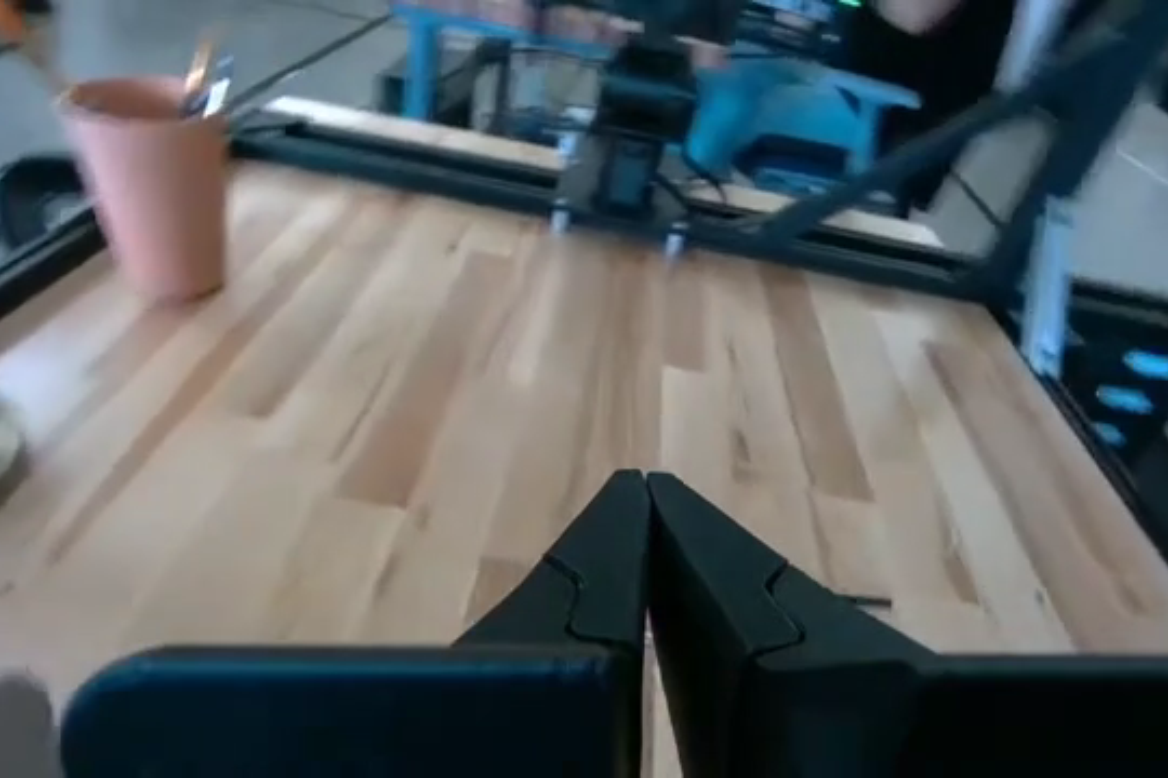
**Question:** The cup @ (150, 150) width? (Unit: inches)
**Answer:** Maybe 3.1 inches.

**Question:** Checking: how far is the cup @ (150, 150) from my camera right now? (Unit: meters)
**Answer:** I'd estimate 0.390 meters.

